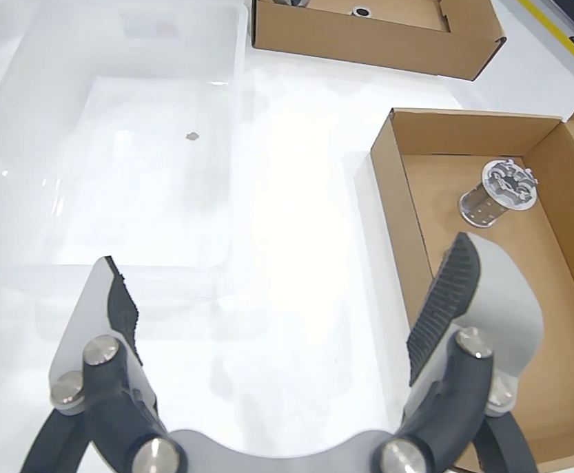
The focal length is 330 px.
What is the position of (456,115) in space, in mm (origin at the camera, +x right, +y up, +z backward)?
(179, 126, -333)

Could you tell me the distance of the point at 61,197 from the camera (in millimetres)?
322

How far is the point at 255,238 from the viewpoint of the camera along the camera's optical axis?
32.9cm

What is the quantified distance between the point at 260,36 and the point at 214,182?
0.226 m

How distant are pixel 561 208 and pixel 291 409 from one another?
359mm

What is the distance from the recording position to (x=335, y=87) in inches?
16.58

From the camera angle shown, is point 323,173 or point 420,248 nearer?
point 420,248

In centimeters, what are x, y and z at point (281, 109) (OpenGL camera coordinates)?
(-0.8, 15.4, -39.7)

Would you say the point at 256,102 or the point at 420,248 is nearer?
the point at 420,248

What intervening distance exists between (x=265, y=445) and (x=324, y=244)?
0.582ft

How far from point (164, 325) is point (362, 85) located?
37.3 centimetres

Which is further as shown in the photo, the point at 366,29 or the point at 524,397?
the point at 366,29

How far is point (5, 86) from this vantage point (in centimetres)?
25.4

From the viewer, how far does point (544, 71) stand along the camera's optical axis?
1.314 meters

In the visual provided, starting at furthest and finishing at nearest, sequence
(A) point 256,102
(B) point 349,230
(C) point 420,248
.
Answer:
(A) point 256,102 → (B) point 349,230 → (C) point 420,248

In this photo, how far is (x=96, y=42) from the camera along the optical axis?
0.326 metres

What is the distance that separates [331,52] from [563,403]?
0.474 m

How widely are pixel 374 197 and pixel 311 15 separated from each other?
0.249 metres

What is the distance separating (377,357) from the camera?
0.298 meters

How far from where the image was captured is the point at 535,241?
354mm

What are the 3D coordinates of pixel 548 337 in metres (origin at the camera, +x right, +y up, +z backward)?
(0.259, -0.101, -0.313)

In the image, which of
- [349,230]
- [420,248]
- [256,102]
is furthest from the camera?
[256,102]

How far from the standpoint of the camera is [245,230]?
32.9cm
